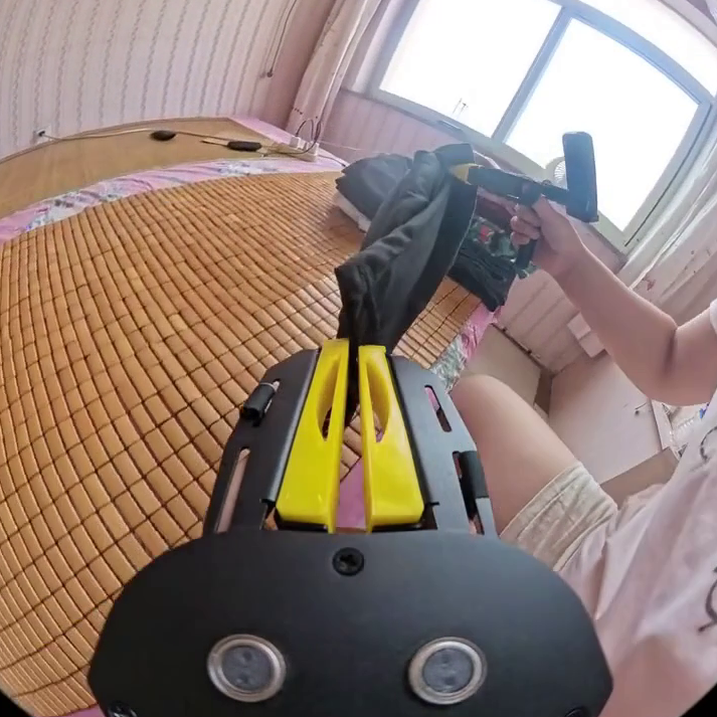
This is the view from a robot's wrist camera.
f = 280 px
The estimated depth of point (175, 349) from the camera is 0.373m.
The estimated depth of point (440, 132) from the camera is 1.375m.
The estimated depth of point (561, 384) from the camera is 1.565m.
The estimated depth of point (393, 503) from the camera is 0.065m.
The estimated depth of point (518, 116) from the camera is 1.181m.
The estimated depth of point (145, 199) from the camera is 0.556m.
